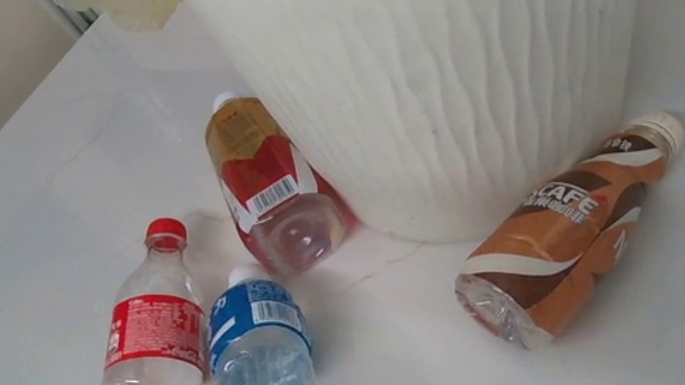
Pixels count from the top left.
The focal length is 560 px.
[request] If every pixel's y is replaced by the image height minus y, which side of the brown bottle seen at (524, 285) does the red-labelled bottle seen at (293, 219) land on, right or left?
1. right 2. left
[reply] 2
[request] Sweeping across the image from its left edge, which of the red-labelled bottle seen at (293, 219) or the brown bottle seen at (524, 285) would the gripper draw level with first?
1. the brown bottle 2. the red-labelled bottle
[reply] 2
